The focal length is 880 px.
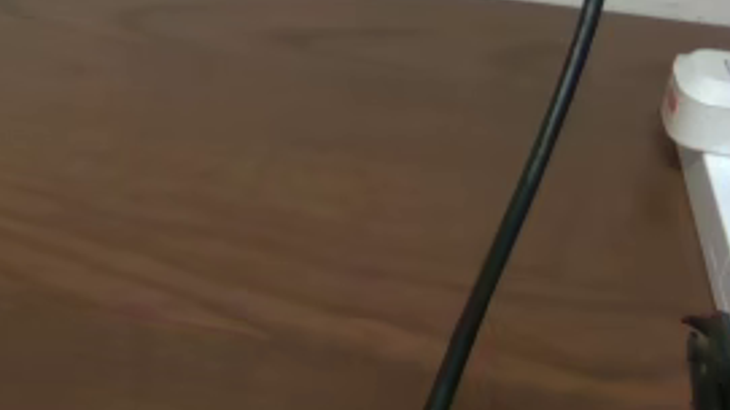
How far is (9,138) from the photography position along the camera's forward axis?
0.42 metres

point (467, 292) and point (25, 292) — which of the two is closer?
point (25, 292)

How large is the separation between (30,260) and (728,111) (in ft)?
1.03

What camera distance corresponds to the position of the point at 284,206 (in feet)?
1.30

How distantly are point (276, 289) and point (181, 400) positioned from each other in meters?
0.07

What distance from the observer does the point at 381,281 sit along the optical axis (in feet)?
1.19

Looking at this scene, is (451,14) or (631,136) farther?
(451,14)

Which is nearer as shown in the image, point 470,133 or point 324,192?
point 324,192

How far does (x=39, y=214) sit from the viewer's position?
0.38 metres

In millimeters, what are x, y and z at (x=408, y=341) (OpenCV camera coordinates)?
(15, 50, 340)

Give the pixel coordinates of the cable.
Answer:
(523, 192)

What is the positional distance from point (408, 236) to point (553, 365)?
0.275 ft

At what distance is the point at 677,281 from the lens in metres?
0.38

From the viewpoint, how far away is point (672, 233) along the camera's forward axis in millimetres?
408

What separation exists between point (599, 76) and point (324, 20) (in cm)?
16.9

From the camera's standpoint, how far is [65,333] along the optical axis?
323 mm

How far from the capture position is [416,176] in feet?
1.40

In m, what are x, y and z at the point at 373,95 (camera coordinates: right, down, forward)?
(0.004, -0.061, 0.484)
